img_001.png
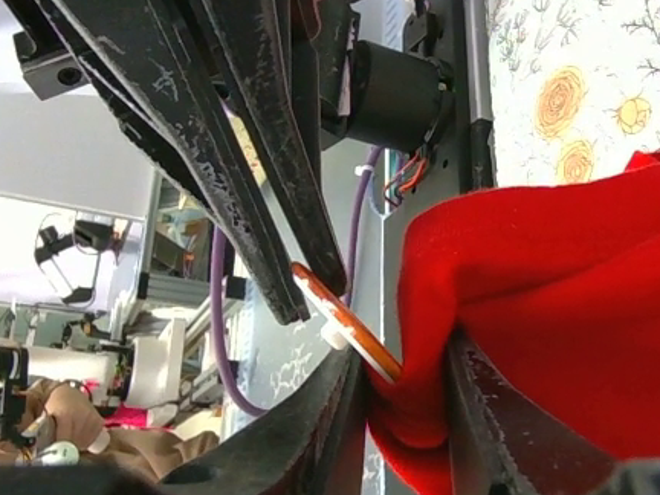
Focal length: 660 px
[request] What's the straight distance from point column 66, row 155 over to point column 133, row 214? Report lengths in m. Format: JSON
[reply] {"result_m": 0.28}
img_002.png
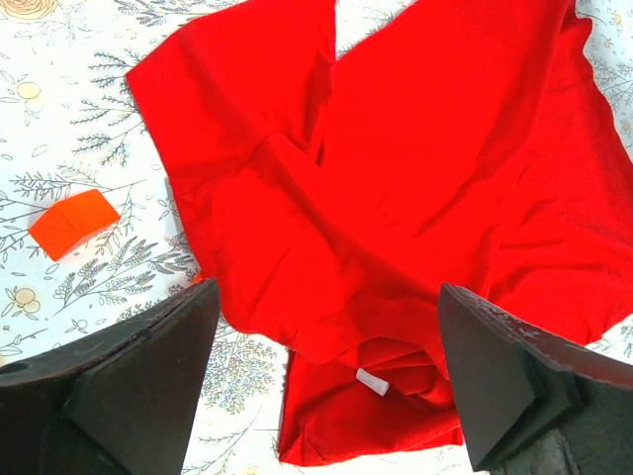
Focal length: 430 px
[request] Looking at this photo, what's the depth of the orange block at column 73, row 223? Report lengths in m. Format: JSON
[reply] {"result_m": 0.26}
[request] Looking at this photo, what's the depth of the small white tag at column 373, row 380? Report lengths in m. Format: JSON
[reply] {"result_m": 0.32}
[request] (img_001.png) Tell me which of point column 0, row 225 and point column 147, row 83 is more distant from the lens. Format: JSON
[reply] {"result": "point column 0, row 225"}
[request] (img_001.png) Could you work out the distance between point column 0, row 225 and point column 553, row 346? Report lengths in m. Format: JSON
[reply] {"result_m": 3.24}
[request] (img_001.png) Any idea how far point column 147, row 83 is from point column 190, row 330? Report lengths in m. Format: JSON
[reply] {"result_m": 0.94}
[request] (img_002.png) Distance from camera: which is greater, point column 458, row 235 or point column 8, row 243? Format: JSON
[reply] {"result": "point column 458, row 235"}
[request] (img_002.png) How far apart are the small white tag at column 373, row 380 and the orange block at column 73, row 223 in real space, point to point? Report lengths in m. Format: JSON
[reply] {"result_m": 0.23}
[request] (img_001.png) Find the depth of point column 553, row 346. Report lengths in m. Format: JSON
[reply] {"result_m": 0.14}
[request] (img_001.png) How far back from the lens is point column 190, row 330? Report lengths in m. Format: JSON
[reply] {"result_m": 1.03}
